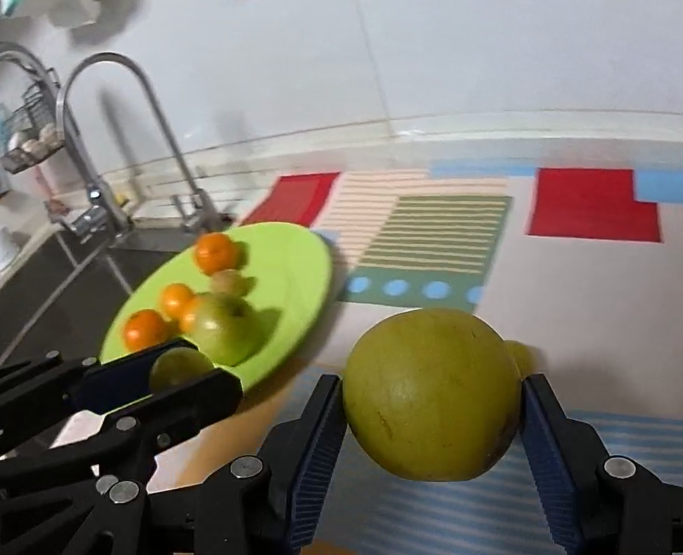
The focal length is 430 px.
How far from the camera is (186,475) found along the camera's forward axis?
0.241 metres

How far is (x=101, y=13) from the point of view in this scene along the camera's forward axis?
49.4 cm

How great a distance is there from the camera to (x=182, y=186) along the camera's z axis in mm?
636

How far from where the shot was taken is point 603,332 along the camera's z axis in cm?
21.7

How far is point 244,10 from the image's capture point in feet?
1.309

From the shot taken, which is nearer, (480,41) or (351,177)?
(480,41)

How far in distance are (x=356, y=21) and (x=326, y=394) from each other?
36.4 centimetres

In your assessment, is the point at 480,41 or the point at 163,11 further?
the point at 163,11

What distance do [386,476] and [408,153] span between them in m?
0.309

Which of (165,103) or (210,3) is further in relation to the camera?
(165,103)

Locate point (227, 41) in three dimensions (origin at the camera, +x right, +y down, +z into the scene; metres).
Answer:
(-0.143, -0.265, 0.438)

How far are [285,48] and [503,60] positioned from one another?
0.227 m

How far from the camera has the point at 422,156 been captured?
40.8 cm

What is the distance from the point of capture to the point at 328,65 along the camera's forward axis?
1.325 feet

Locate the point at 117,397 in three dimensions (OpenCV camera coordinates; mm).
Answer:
(-95, 49, 159)

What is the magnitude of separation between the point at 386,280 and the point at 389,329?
0.686 ft

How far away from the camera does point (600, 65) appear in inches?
10.85

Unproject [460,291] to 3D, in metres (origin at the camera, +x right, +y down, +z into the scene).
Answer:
(0.080, 0.009, 0.285)

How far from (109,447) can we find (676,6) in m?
0.416

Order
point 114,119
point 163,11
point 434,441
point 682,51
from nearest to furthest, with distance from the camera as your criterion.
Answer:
point 434,441 → point 682,51 → point 163,11 → point 114,119

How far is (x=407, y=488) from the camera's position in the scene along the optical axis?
194mm

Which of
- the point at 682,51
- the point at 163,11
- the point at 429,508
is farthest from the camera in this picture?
the point at 163,11

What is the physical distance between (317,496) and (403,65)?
376 millimetres
